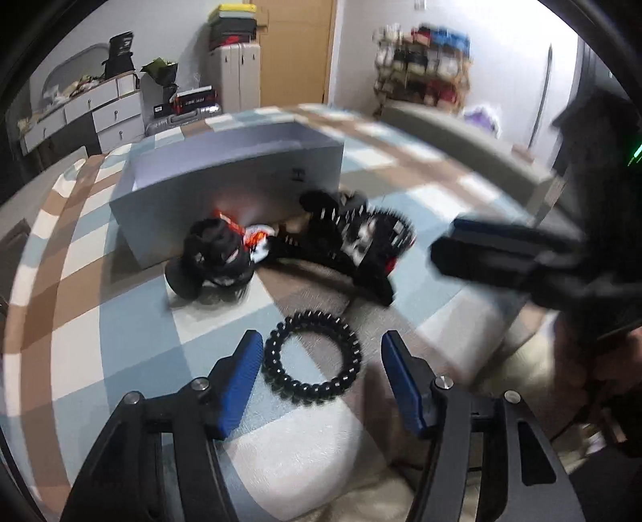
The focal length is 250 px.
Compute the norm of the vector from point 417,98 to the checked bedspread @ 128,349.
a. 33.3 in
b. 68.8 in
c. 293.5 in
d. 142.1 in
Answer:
b.
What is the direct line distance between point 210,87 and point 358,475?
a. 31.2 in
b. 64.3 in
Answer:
b.
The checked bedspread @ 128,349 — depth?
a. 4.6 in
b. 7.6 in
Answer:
a.
